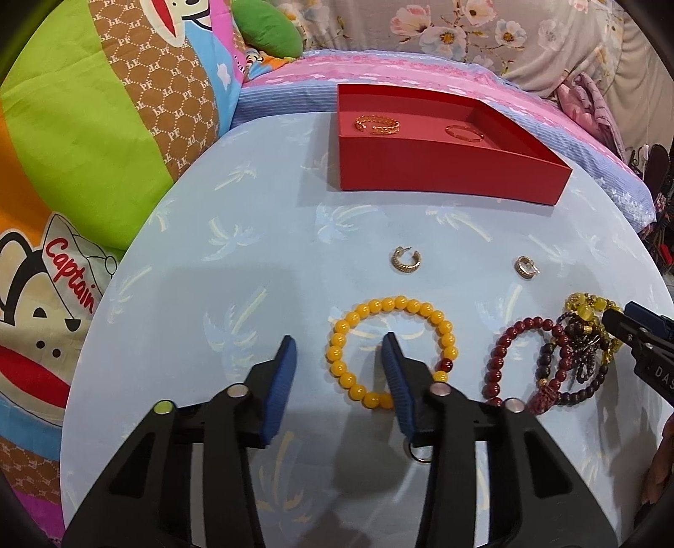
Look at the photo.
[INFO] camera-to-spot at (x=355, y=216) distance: 7 inches
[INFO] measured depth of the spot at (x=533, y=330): 5 inches
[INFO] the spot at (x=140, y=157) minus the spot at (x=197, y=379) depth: 3 inches
